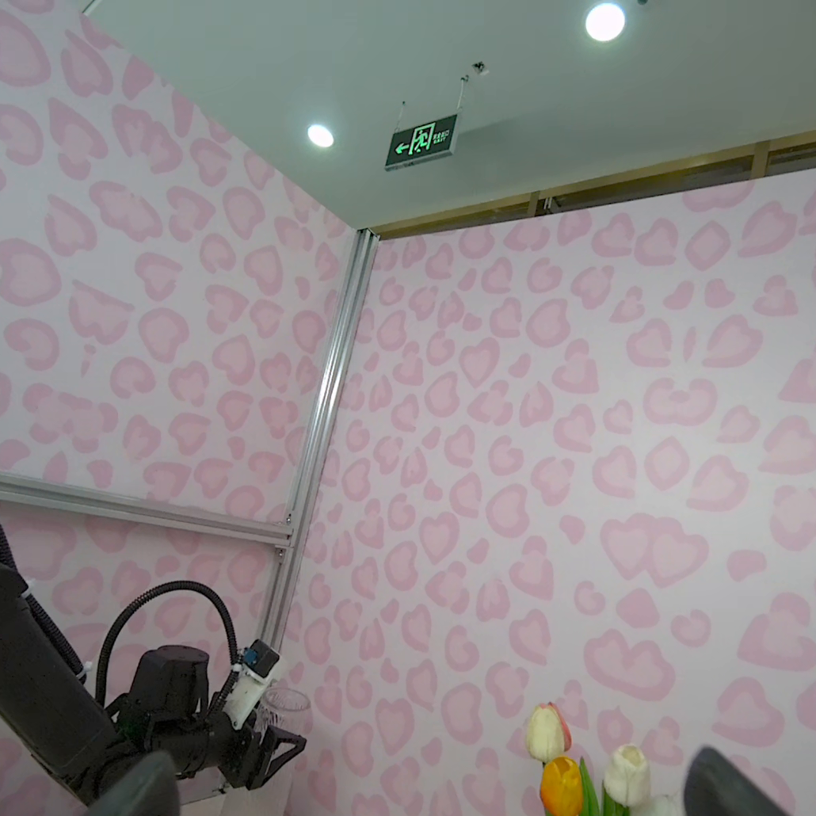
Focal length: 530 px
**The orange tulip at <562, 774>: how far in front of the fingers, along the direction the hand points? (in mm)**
210 millimeters

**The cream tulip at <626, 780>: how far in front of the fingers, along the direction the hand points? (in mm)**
210 millimeters

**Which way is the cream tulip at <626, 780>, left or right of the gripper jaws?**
right

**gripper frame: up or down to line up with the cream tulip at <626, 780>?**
down

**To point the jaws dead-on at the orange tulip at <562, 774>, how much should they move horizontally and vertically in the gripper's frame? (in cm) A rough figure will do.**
right by 11 centimeters / down by 29 centimeters

